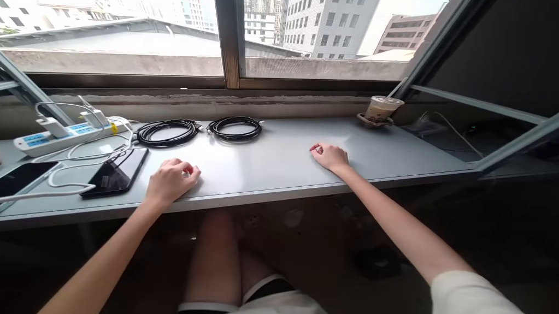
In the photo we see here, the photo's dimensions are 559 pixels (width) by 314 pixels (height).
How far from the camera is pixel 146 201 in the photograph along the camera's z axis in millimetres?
275

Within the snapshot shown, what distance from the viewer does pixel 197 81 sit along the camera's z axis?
60.9 cm

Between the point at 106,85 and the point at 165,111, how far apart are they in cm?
27.5

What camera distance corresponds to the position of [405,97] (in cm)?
68.0

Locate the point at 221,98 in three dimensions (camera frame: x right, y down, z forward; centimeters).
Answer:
(-20.2, -27.1, 56.5)

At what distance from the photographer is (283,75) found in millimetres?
1818

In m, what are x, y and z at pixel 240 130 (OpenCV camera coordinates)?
(-0.132, -0.120, 0.556)

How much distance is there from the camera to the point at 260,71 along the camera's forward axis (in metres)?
1.753

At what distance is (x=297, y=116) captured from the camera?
64.4cm

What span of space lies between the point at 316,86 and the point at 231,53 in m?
0.333

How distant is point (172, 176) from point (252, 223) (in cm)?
83.9

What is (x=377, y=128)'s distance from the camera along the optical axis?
0.635 m

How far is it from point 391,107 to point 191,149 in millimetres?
655

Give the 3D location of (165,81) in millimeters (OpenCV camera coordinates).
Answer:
(-427, -375, 586)

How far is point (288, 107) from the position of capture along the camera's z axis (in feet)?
2.059

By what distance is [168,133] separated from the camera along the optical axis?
489mm

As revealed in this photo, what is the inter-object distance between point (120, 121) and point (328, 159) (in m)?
0.591
